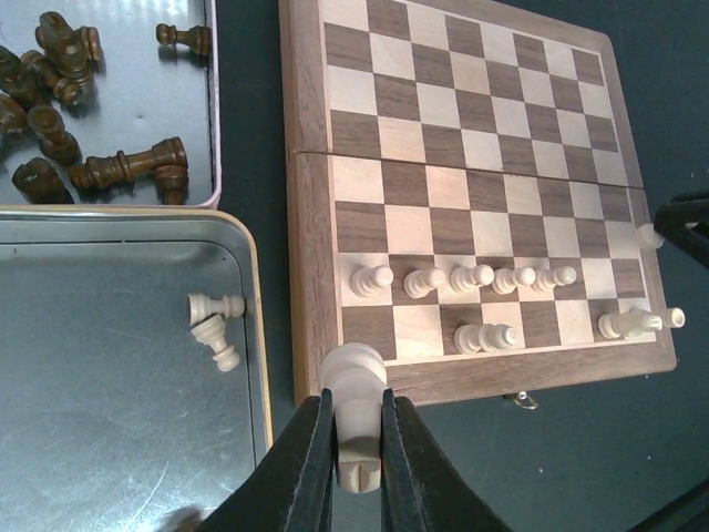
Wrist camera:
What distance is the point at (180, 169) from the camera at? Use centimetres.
About 22.2cm from the camera.
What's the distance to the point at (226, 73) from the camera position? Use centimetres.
26.2cm from the camera.
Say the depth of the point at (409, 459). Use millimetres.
Maybe 63mm.
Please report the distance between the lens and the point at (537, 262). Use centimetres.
Looks like 29.2cm.
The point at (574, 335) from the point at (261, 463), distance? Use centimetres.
roughly 28.1cm
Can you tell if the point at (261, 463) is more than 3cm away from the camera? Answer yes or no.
Yes.
